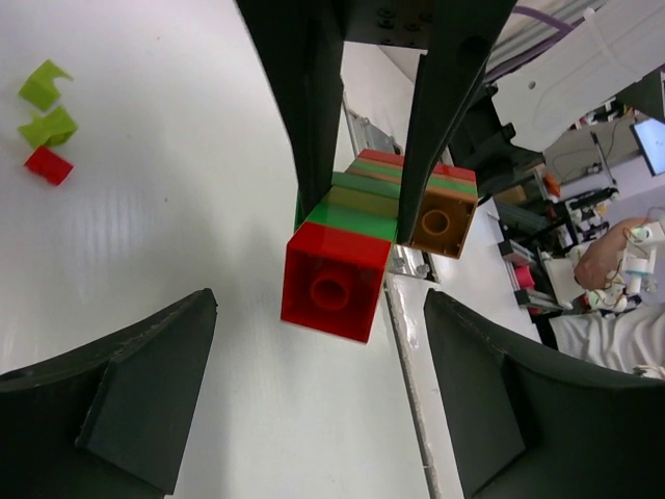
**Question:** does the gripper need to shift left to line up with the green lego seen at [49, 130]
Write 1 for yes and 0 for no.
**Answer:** 1

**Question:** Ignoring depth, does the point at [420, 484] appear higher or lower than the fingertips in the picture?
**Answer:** lower

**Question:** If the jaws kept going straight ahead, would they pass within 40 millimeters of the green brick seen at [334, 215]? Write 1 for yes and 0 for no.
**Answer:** 1

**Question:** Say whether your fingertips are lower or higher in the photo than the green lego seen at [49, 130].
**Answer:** lower

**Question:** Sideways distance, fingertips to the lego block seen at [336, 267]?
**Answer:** right: 7 millimeters

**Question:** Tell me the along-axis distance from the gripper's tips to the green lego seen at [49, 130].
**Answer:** around 82 millimeters

